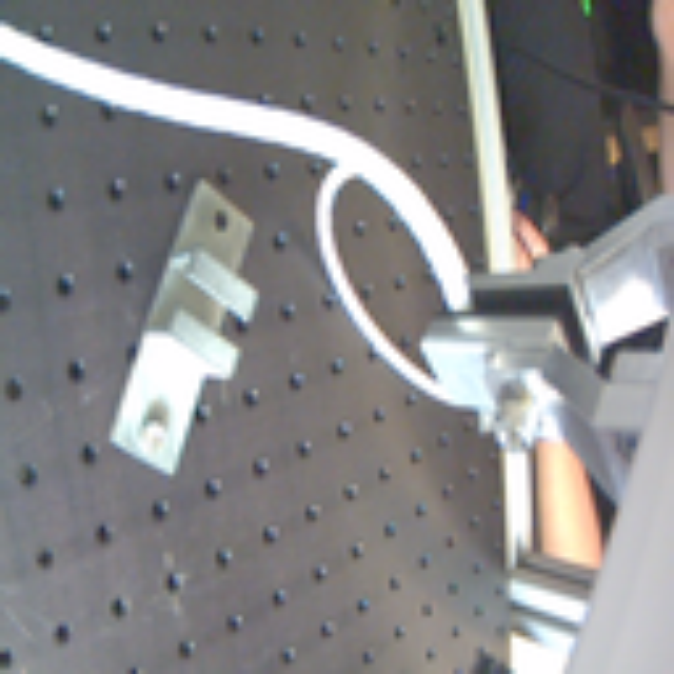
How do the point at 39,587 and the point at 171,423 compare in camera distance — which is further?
the point at 171,423

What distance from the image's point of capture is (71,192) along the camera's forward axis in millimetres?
193

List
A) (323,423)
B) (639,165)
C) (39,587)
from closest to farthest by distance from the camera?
(39,587), (323,423), (639,165)

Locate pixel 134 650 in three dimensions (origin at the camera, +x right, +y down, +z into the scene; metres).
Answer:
(-0.082, 0.098, 0.207)

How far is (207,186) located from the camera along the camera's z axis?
8.87 inches

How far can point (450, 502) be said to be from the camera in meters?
0.330

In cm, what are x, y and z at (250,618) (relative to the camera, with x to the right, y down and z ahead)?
(-3.8, 9.8, 24.2)

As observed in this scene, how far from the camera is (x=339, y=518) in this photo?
0.902 ft

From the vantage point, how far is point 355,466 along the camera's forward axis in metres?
0.282

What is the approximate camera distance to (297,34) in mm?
260

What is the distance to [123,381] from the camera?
207 mm

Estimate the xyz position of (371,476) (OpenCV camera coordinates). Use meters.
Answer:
(0.021, 0.056, 0.288)

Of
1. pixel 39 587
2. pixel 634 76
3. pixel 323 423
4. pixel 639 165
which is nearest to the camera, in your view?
pixel 39 587

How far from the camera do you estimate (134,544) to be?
208 mm

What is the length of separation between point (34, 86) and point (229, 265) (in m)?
0.098

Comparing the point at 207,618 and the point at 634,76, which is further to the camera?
the point at 634,76

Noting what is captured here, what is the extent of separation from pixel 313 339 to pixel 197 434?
2.67 inches

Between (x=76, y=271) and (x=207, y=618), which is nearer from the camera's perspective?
(x=76, y=271)

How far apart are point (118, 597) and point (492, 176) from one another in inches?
12.25

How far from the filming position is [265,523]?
0.248m

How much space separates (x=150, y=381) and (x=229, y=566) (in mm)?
73

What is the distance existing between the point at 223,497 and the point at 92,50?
0.152 meters
